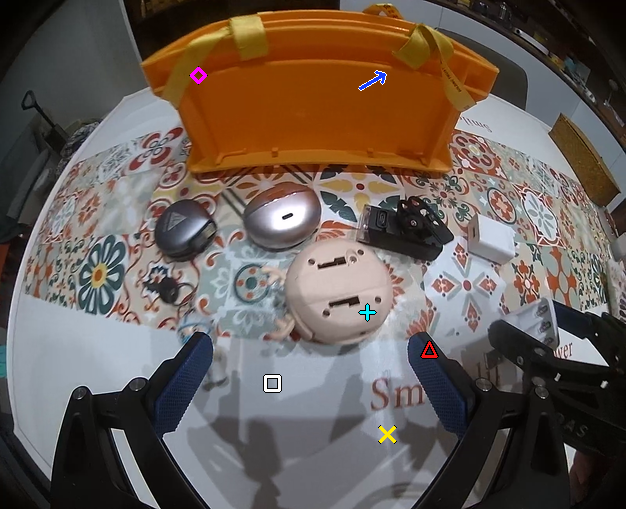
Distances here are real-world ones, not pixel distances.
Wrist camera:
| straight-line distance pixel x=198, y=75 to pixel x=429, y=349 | 22.2 centimetres |
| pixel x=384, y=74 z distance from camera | 12.9 centimetres |
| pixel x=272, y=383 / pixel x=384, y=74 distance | 23.9 centimetres |
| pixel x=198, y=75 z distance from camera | 12.0 centimetres |
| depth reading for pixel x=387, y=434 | 13.6 centimetres |
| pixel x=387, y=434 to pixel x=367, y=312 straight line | 9.6 centimetres |
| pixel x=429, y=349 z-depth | 9.1 centimetres |
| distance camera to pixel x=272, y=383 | 15.3 centimetres |
